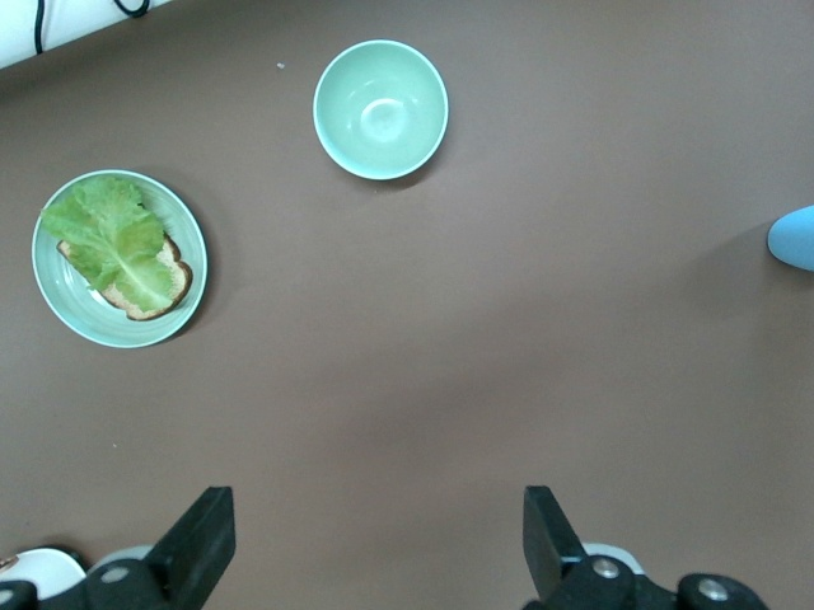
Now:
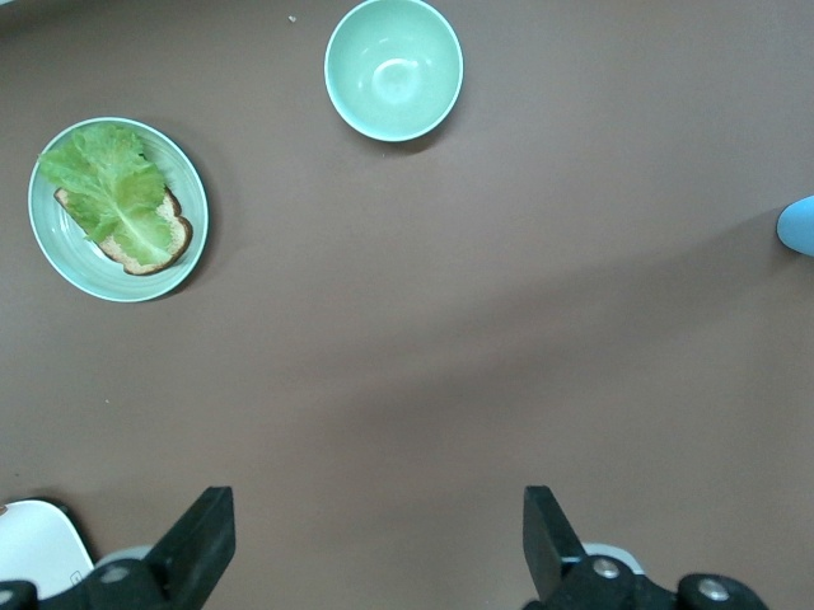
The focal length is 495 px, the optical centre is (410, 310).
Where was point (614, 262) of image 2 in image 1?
[609, 284]
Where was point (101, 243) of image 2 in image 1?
[103, 291]
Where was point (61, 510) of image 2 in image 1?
[72, 556]
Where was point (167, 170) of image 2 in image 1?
[165, 217]
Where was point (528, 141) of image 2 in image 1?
[516, 171]
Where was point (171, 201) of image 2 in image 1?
[170, 247]
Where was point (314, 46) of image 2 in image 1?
[303, 90]
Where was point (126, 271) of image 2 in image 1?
[129, 317]
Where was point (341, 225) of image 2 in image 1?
[337, 262]
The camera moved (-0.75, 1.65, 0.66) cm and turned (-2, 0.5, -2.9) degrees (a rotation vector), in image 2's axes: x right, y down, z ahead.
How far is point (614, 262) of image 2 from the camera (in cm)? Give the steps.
In image 1: (609, 284)
Lens distortion: small
Corrected for the turn = (609, 284) rotated by (2, -0.5, 2.9) degrees = (606, 277)
Shift in y = 277 - 262 = 15 px
Pixels from centre = 277 - 310 = -33 px
Depth = (focal length * move down - pixels from centre * move ahead) / shift = (495 * 1.65 - (-33) * 0.66) / 15 = (816.75 - (-21.78)) / 15 = 838.53 / 15 = 55.9 cm
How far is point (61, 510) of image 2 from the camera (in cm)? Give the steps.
In image 1: (72, 556)
Lens distortion: small
Corrected for the turn = (72, 556) rotated by (2, -0.5, 2.9) degrees = (60, 519)
Shift in y = 519 - 510 = 9 px, too small to triangulate
Depth ≈ 62.2 cm
